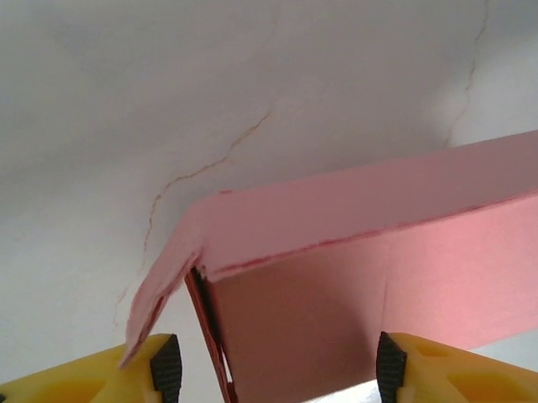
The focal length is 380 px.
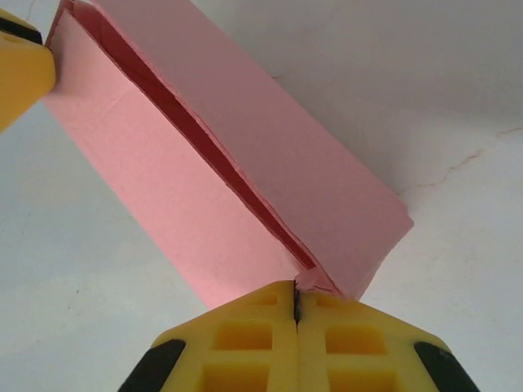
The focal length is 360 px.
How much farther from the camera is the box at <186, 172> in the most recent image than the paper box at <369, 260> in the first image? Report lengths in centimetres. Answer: 2.8
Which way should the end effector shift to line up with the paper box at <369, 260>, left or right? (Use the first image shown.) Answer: right
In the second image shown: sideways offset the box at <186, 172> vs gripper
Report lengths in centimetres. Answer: left: 3.7
